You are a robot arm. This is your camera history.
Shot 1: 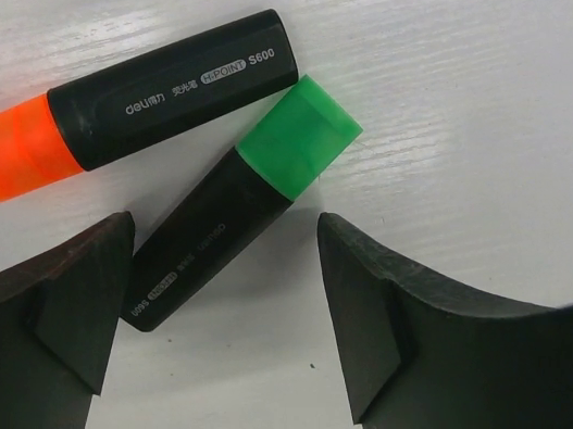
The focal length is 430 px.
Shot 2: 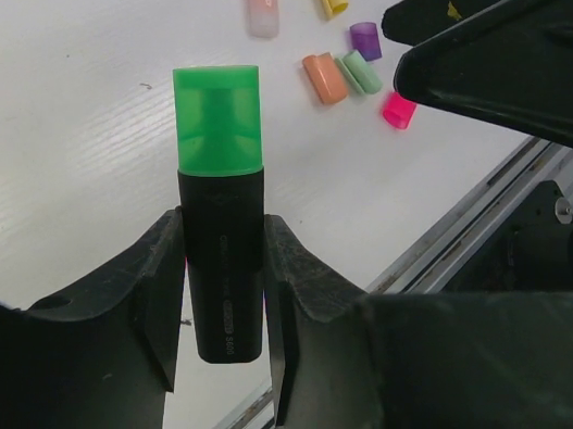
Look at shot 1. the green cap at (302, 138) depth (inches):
5
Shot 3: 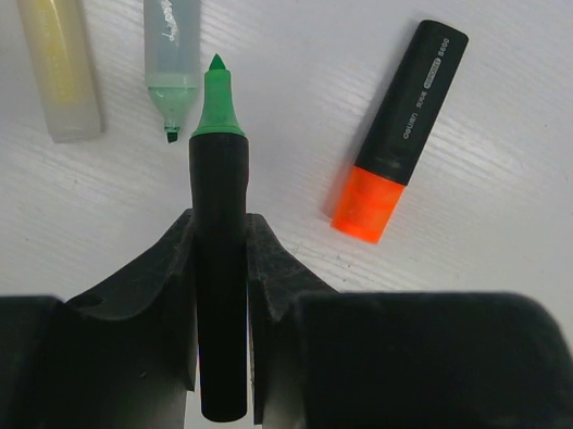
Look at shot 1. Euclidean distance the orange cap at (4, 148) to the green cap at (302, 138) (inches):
4
